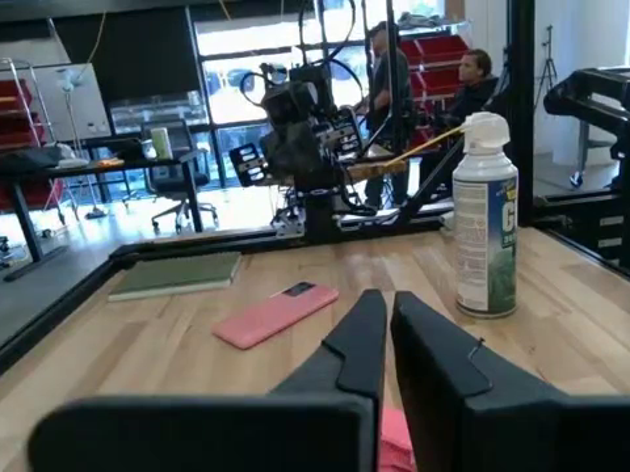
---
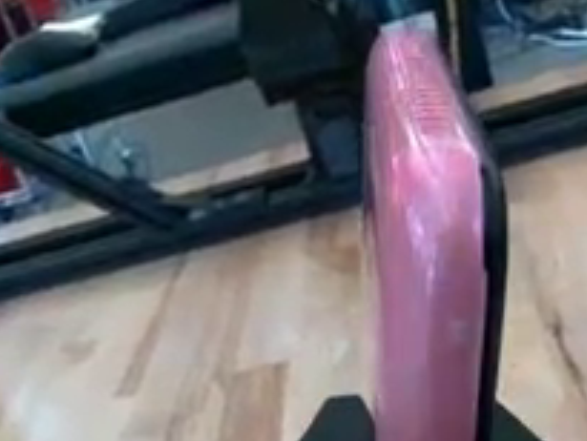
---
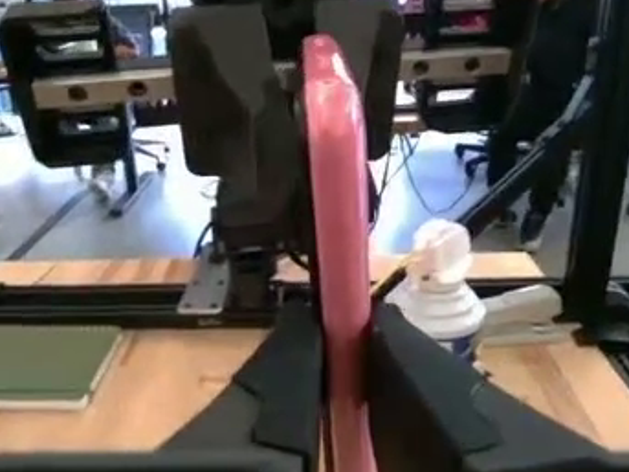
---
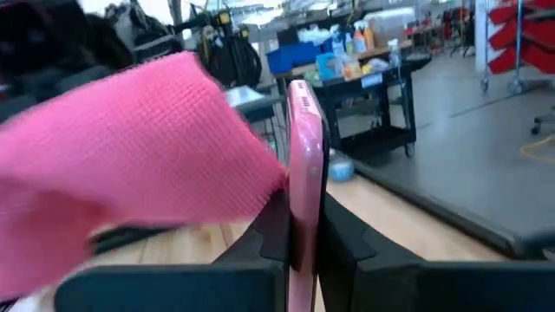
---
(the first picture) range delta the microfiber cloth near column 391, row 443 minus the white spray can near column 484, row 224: -15 centimetres.
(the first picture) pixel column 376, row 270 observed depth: 61 centimetres.
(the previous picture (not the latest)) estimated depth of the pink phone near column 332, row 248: 10 centimetres.
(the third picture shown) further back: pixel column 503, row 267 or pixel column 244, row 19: Pixel column 503, row 267.
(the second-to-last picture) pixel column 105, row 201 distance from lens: 348 centimetres.
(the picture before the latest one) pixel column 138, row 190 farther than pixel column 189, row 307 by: 298 centimetres.
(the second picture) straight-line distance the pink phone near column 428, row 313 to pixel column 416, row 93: 3 centimetres.
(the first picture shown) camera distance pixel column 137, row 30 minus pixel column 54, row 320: 342 centimetres.
